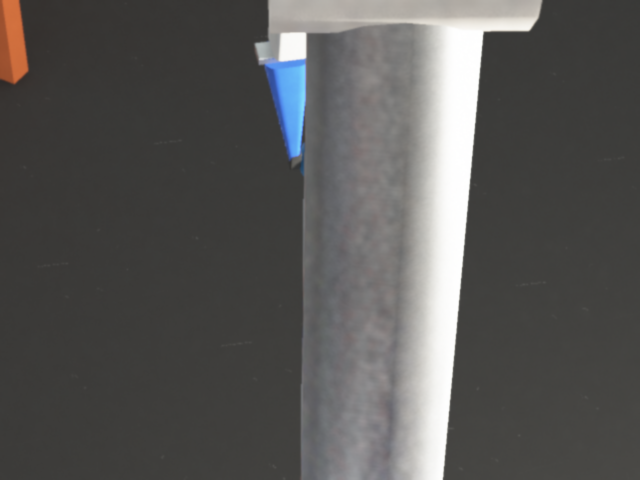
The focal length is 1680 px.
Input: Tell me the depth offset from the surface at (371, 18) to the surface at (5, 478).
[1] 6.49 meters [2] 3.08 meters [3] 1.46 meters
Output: 3
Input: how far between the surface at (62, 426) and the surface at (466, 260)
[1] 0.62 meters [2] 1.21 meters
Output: 1
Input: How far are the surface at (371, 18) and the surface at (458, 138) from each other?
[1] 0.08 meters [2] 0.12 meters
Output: 1
